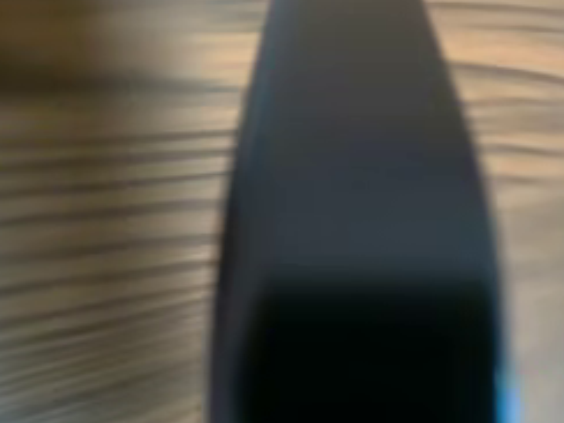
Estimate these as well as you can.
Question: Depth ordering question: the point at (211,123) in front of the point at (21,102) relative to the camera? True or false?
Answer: False

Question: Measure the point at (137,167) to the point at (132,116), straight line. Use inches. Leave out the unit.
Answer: 0.4

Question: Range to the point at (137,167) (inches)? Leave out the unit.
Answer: 5.1

